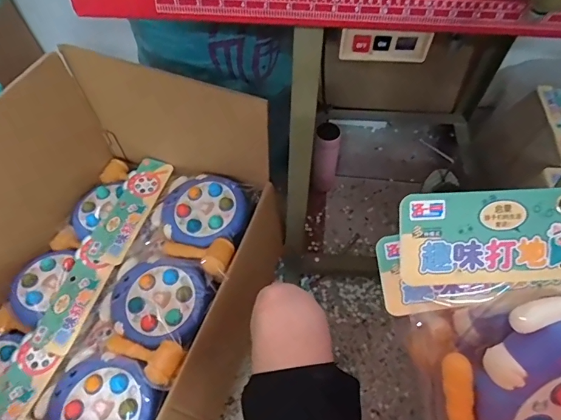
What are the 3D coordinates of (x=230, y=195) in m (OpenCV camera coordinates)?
(-0.092, -0.027, 0.743)

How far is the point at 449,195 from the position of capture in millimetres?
287

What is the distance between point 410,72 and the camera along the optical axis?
45.08 inches

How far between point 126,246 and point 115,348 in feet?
0.593

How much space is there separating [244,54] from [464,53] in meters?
0.582

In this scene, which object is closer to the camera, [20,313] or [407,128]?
[20,313]

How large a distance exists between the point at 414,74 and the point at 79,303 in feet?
3.331

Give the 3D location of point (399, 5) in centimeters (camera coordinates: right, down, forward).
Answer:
(13.1, -22.4, 44.1)

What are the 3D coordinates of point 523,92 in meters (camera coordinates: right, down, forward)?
(0.632, -0.306, 1.048)

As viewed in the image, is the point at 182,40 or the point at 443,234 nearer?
the point at 443,234

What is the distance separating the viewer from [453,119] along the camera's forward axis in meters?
1.188

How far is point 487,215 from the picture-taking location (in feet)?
0.950

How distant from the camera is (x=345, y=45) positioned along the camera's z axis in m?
0.494

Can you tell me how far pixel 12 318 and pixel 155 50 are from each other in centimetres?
58.6

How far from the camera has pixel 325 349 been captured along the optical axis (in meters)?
0.481

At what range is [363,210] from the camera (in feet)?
3.634

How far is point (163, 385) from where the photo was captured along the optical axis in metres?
0.579

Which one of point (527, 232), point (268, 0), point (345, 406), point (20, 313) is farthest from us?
point (20, 313)

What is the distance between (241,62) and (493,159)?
0.719 m

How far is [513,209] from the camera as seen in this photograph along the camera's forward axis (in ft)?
0.944

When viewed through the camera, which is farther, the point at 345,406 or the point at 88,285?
the point at 88,285

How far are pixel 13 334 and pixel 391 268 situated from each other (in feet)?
2.260

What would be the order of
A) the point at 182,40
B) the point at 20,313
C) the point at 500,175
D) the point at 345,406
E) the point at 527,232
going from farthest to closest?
the point at 500,175
the point at 182,40
the point at 20,313
the point at 345,406
the point at 527,232
